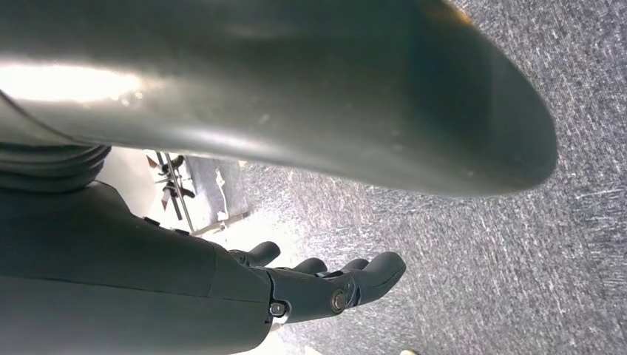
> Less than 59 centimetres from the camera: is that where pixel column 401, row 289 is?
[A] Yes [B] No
B
